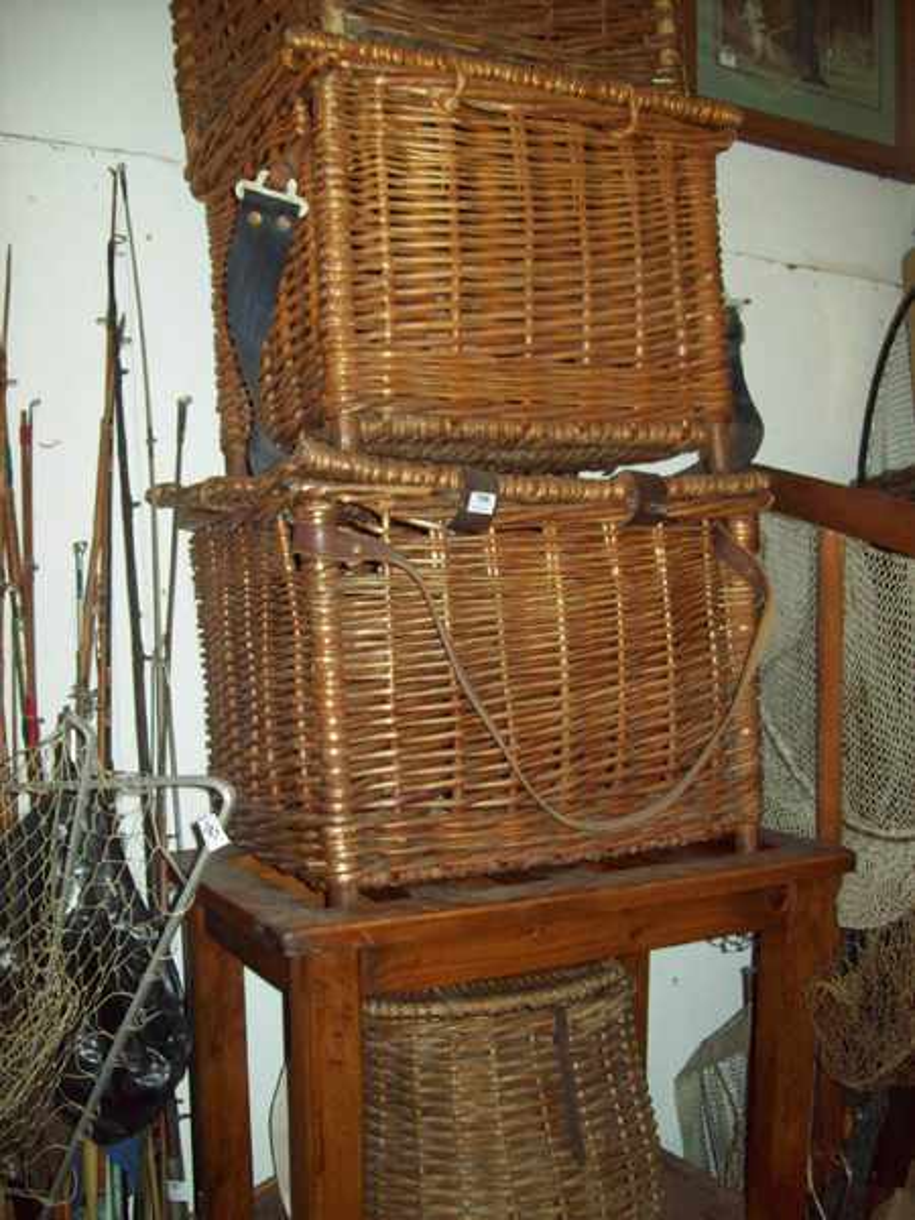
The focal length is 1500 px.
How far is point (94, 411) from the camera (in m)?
1.538
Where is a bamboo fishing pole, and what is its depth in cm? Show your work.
Pixel: (100, 554)
Endpoints: (100, 757), (112, 184)
Apparent size = √((112 − 100)² + (757 − 184)²) = 573 px
Real size ≈ 56.8 cm
Distance from the camera = focal length × real size ÷ apparent size = 1500 × 56.8 ÷ 573 = 148.7 cm
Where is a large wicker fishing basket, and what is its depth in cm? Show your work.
Pixel: (478, 672)
Endpoints: (206, 672), (751, 667)
Apparent size = √((751 − 206)² + (672 − 667)²) = 545 px
Real size ≈ 46.4 cm
Distance from the camera = focal length × real size ÷ apparent size = 1500 × 46.4 ÷ 545 = 127.7 cm
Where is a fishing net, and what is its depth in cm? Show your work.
Pixel: (716, 1103)
Endpoints: (712, 1174), (735, 1013)
Apparent size = √((735 − 712)² + (1174 − 1013)²) = 163 px
Real size ≈ 20.0 cm
Distance from the camera = focal length × real size ÷ apparent size = 1500 × 20.0 ÷ 163 = 184.0 cm
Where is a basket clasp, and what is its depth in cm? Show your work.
Pixel: (273, 192)
Endpoints: (238, 179), (308, 202)
Apparent size = √((308 − 238)² + (202 − 179)²) = 74 px
Real size ≈ 6.0 cm
Distance from the camera = focal length × real size ÷ apparent size = 1500 × 6.0 ÷ 74 = 121.6 cm
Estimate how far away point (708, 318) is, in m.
1.363
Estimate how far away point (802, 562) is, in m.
1.604
